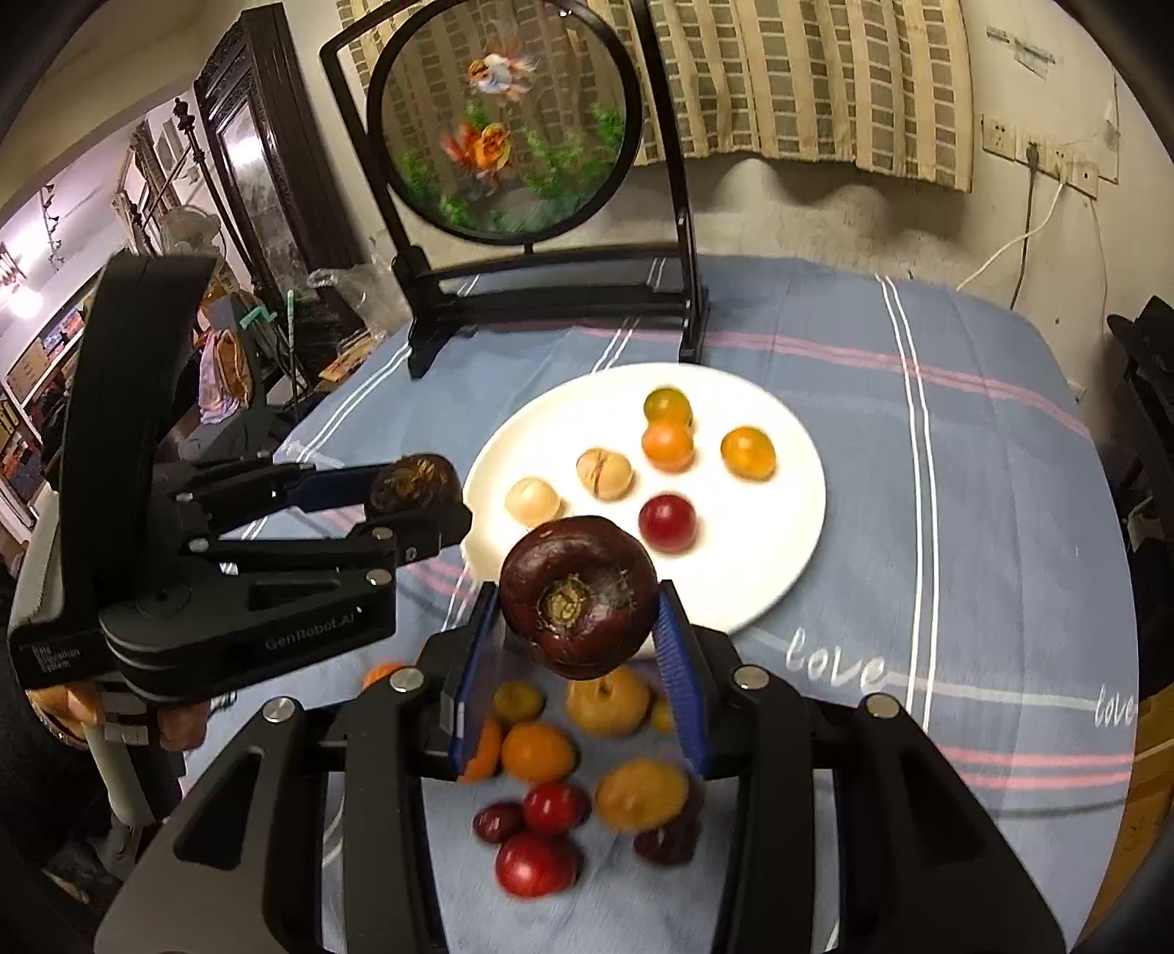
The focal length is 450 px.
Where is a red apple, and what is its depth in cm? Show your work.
Position in the image: (666, 518)
Edges: (638, 523), (697, 523)
Size in pixels = 697 − 638 = 59 px
Physical size ≈ 3.6 cm
Distance from the camera = focal length × physical size ÷ size in pixels = 450 × 3.6 ÷ 59 = 27.5 cm
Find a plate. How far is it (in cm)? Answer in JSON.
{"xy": [760, 531], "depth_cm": 28.1}
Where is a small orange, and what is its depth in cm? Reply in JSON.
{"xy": [536, 753], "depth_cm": 20.5}
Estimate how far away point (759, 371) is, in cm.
38.4
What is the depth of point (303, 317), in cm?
149.4
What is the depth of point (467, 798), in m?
0.213
